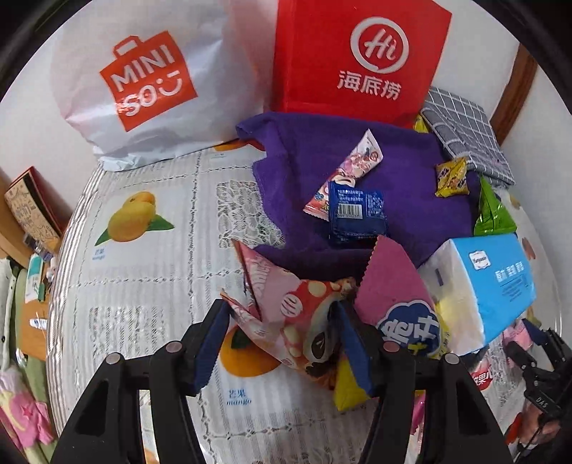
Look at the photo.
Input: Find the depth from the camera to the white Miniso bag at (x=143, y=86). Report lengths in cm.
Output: Roughly 14.0 cm
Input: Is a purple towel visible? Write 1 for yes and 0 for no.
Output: 1
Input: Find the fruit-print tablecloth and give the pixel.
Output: (x=143, y=278)
